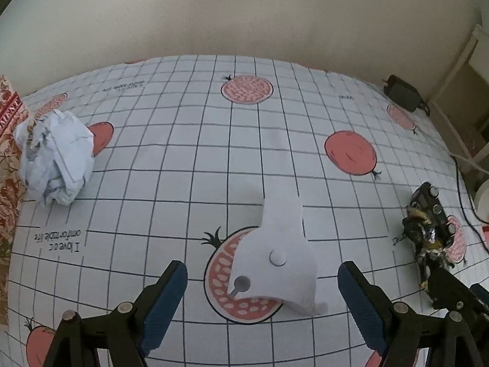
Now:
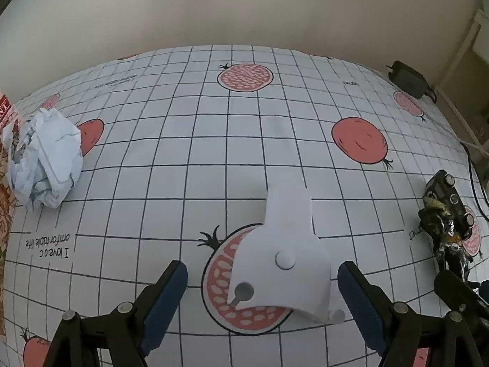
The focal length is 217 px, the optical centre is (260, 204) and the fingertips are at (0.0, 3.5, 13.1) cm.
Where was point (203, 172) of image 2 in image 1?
[207, 179]
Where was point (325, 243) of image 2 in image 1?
[313, 245]
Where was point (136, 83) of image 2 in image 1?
[144, 89]
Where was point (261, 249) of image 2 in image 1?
[257, 248]
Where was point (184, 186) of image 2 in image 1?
[189, 190]
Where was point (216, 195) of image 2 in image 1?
[218, 199]
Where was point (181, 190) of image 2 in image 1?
[187, 194]
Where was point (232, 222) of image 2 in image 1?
[232, 225]
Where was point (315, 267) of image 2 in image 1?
[304, 265]
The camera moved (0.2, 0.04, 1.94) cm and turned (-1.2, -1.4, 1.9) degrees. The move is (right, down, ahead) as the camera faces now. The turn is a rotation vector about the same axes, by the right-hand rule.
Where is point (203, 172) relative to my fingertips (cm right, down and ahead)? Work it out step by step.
Match in image 1: (207, 179)
Lens distortion: small
With the camera's turn undone = (207, 179) rotated by (1.2, 1.4, -1.9) degrees = (212, 176)
Disparity in x = 212 - 203 = 9 px, too small to triangulate
Estimated depth ≈ 15.5 cm
Right of the camera = (x - centre x) * depth / focal length = (203 - 260) * 15.5 / 217 = -4.1 cm
Down from the camera = (y - centre y) * depth / focal length = (172 - 204) * 15.5 / 217 = -2.3 cm
Offset = (right, down, depth) - fingertips = (-4.1, -2.3, 15.5) - (0.0, 3.5, 13.1) = (-4.1, -5.8, 2.4) cm
Between the fingers? no
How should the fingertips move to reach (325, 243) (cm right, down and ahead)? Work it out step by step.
Match in image 1: (313, 245)
Lens distortion: small
With the camera's turn undone = (313, 245) rotated by (1.2, 1.4, -1.9) degrees = (320, 239)
Disparity in x = 320 - 325 = -5 px, too small to triangulate
Estimated depth ≈ 14.1 cm
Right of the camera = (x - centre x) * depth / focal length = (325 - 260) * 14.1 / 217 = 4.2 cm
Down from the camera = (y - centre y) * depth / focal length = (243 - 204) * 14.1 / 217 = 2.5 cm
Offset = (right, down, depth) - fingertips = (4.2, 2.5, 14.1) - (0.0, 3.5, 13.1) = (4.2, -1.0, 1.0) cm
Between the fingers? maybe
